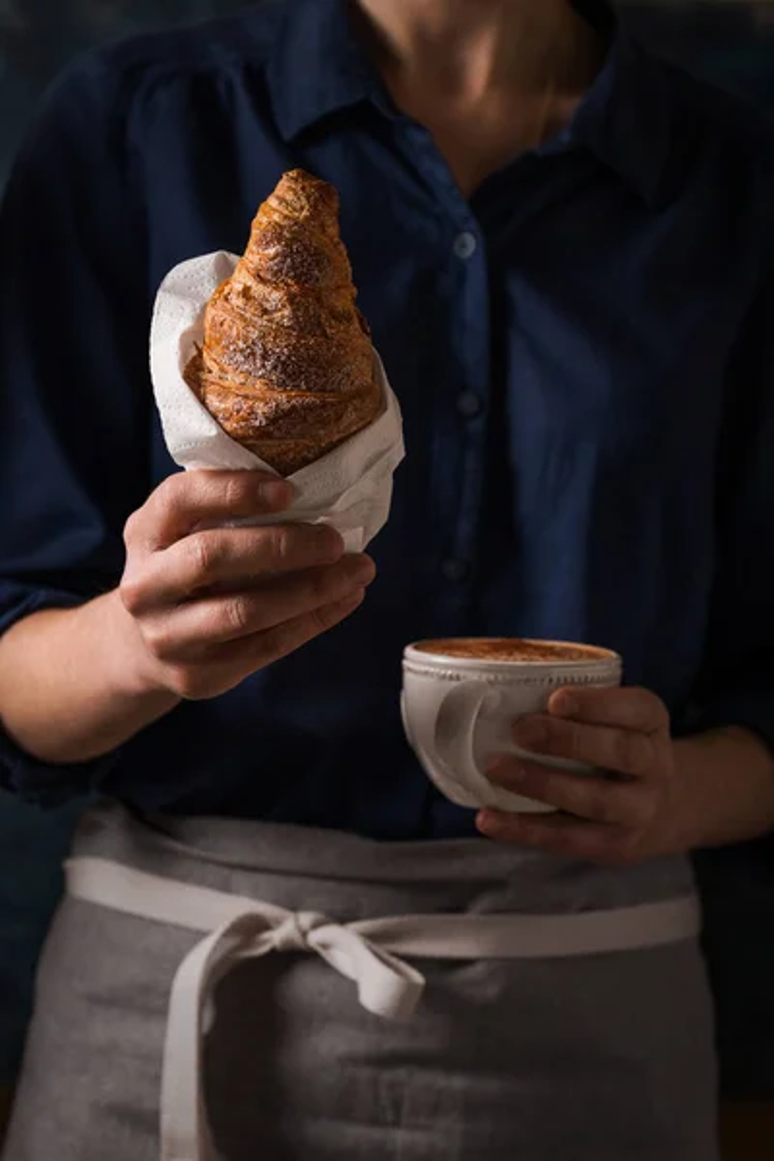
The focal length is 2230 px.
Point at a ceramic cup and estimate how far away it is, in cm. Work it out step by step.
Pixel: (488, 707)
Edge pixels: (415, 751), (602, 649)
Size in the image = sqrt((602 - 415)^2 + (751 - 649)^2) = 213 px
Physical size: about 9.8 cm
Depth = focal length * physical size / size in the image = 2230 * 9.8 / 213 = 102.6 cm
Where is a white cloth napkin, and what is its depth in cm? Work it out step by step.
Pixel: (206, 442)
Edge pixels: (155, 322), (384, 523)
Size in the image = sqrt((384 - 155)^2 + (523 - 322)^2) = 305 px
Physical size: about 12.6 cm
Depth = focal length * physical size / size in the image = 2230 * 12.6 / 305 = 92.1 cm
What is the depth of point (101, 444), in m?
1.16
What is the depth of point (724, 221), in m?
1.25
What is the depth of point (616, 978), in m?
1.15
